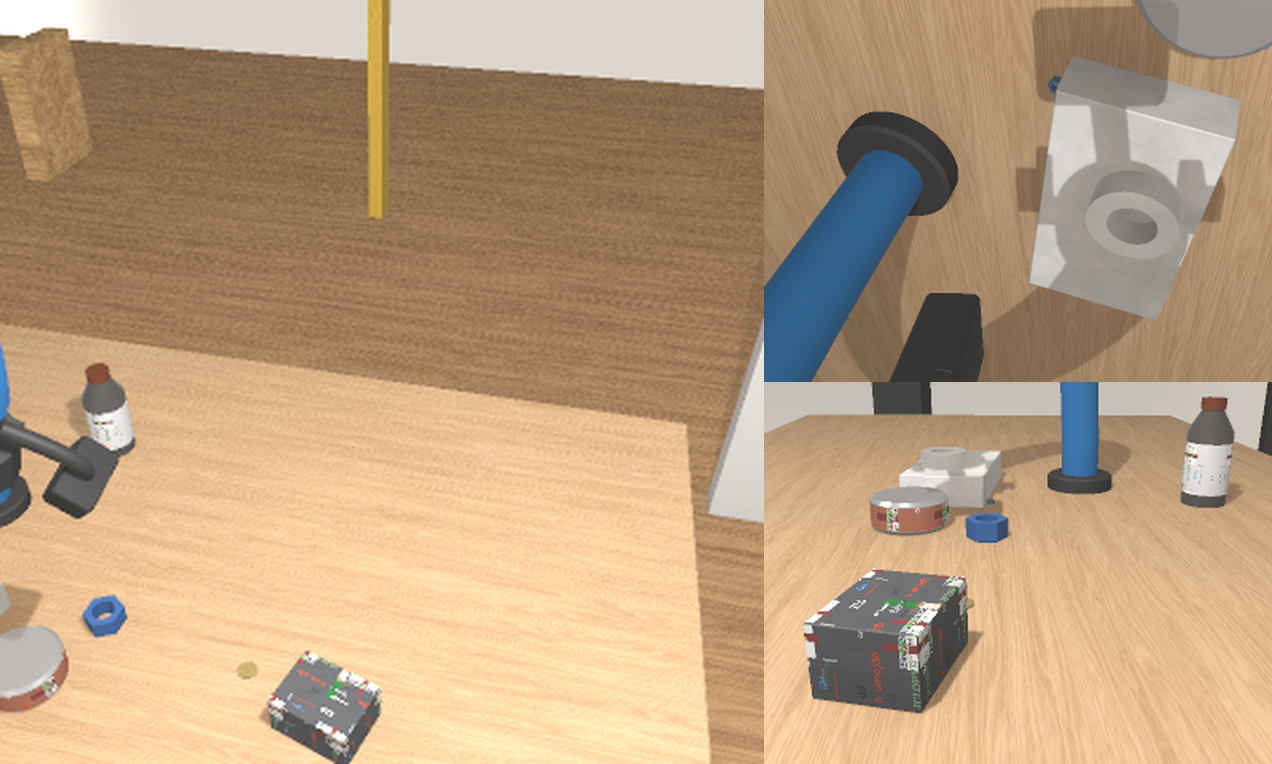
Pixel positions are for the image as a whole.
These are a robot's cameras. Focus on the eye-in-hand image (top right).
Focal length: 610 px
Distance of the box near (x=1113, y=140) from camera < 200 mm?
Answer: no
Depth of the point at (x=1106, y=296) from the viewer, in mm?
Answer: 460 mm
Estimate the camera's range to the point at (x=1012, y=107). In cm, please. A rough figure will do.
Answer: 41 cm
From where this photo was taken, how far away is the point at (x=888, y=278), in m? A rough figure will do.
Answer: 0.61 m
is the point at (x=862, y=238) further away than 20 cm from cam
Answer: yes
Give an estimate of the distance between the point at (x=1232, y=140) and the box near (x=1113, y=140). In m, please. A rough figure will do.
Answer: 0.07 m
